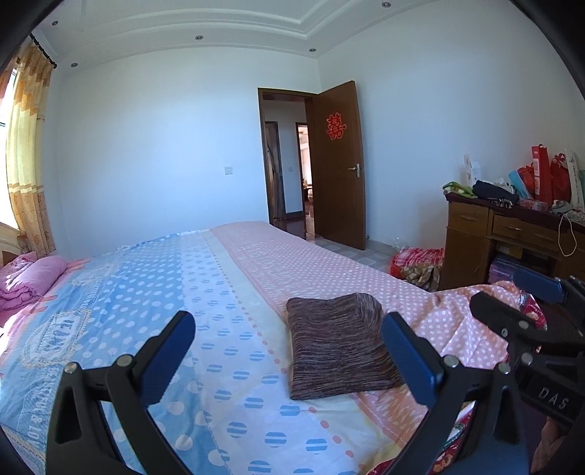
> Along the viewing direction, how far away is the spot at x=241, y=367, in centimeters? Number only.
37.3
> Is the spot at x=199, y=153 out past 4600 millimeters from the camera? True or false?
false
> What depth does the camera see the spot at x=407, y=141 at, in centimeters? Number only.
172.9
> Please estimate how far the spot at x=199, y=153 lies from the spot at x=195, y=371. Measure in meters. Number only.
2.330
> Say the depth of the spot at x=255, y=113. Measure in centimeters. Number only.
229.7
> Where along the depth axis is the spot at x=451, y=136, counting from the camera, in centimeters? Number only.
131.0
